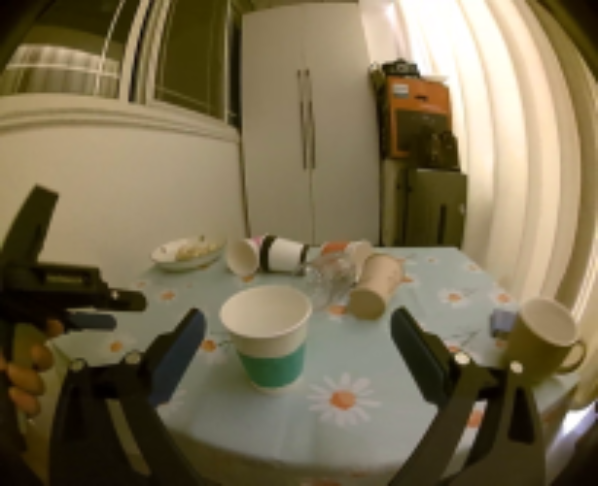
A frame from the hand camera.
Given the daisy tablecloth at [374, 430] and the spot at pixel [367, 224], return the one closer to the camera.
the daisy tablecloth at [374, 430]
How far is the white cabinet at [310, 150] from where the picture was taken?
60.3 inches
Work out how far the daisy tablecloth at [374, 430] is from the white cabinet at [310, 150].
64.3 inches
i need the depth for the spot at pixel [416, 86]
39.1 inches
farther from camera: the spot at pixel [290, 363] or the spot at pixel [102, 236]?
the spot at pixel [102, 236]
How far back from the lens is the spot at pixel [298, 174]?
63.1 inches
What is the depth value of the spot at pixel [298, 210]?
66.7 inches
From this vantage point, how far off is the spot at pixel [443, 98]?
38.4 inches
